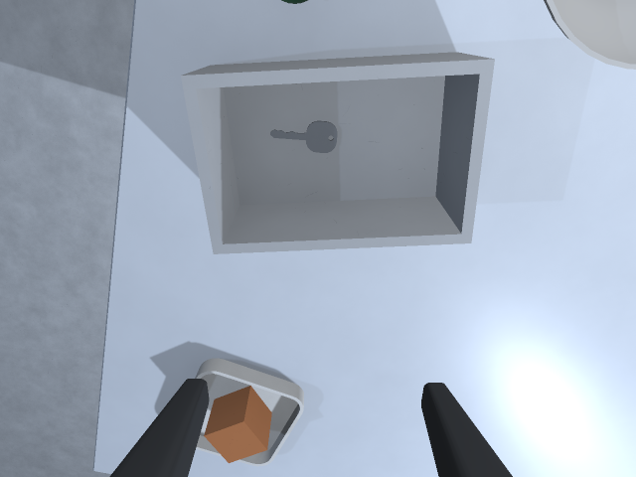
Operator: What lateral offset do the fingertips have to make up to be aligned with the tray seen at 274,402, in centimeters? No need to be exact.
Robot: 5 cm to the left
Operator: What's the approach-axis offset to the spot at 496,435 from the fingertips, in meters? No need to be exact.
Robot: About 0.23 m
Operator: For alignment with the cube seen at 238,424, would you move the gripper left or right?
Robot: Left
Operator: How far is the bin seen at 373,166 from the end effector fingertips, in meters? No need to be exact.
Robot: About 0.23 m
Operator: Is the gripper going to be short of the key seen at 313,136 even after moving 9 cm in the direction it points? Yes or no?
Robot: Yes
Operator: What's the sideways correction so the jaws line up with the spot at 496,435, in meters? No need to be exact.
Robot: 0.20 m to the right
